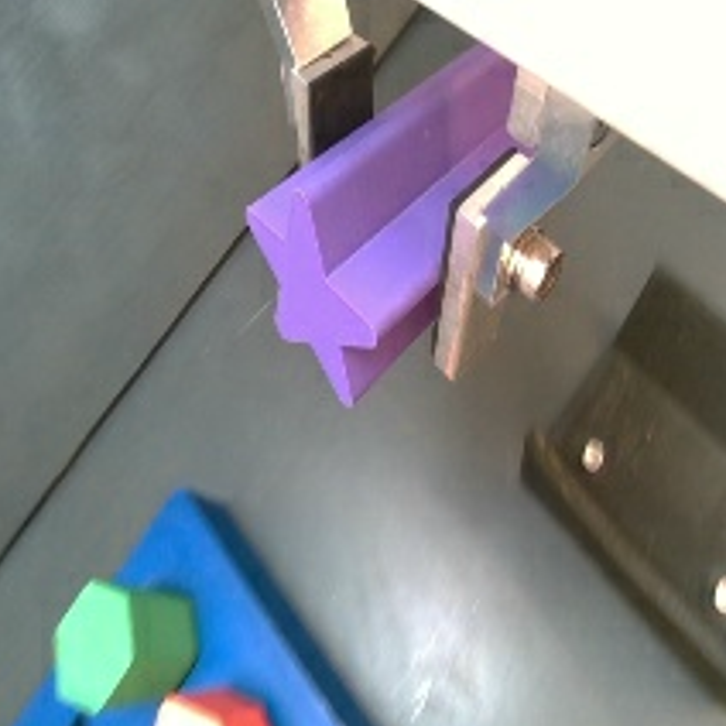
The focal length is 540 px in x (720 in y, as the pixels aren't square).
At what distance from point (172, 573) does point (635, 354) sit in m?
0.263

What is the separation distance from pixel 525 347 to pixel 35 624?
1.128ft

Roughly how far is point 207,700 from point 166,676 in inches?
1.52

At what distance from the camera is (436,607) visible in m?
0.291

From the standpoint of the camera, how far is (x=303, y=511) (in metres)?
0.323

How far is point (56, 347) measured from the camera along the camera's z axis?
1.154 feet

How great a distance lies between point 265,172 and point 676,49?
0.339 metres

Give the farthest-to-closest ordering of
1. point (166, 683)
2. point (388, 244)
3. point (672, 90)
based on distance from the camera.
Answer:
point (166, 683) → point (388, 244) → point (672, 90)

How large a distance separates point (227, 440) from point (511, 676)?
20.0 cm

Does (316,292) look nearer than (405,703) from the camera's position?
Yes

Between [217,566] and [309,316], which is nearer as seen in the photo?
[309,316]

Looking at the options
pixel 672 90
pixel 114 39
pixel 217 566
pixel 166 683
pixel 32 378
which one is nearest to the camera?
pixel 672 90

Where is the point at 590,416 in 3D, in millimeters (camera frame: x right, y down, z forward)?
(124, 22, 291)

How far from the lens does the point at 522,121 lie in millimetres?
103

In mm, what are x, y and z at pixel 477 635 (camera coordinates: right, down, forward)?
(61, 109, 282)

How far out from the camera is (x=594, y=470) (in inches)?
11.11

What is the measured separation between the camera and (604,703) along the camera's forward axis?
26.0 cm

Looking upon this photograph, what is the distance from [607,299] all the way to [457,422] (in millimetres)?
102

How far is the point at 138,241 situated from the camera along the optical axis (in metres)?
0.357

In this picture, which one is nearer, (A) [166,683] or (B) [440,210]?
(B) [440,210]

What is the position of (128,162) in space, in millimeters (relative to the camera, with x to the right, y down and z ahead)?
(-151, -97, 345)

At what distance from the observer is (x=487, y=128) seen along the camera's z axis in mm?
148

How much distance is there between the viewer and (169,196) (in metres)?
0.358
